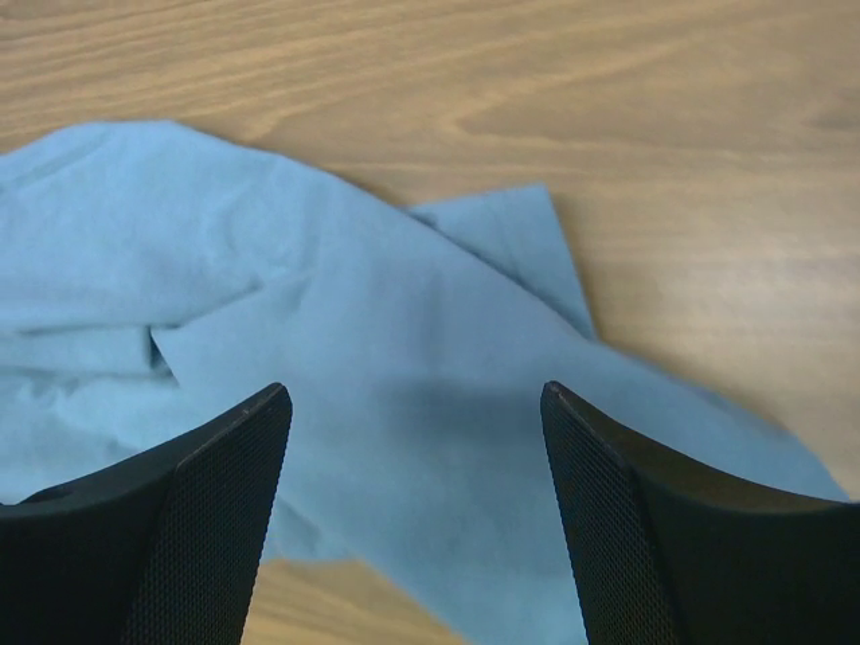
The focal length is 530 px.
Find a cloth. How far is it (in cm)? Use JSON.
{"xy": [186, 269], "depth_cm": 25.1}
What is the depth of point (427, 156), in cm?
23.5
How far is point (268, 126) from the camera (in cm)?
26.3
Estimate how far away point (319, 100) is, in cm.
25.3
